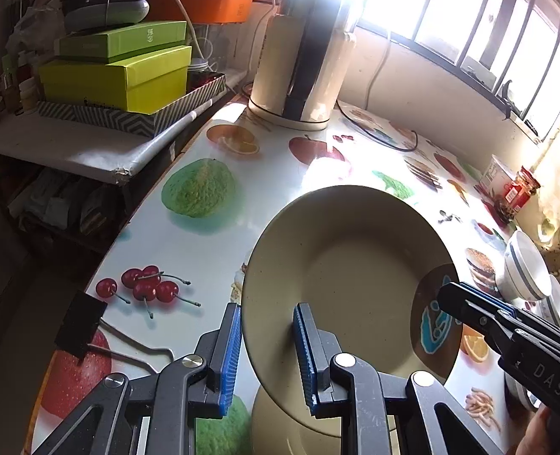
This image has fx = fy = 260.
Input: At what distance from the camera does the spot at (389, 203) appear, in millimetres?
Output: ~154 millimetres.
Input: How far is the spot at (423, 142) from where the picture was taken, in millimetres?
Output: ~551 millimetres.
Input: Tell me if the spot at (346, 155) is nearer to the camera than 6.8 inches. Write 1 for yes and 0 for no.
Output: 0
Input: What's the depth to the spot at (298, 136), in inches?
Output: ~14.7 inches.
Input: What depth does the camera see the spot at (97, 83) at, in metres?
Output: ~0.254 metres.
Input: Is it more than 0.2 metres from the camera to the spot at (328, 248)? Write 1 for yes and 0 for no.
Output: 0
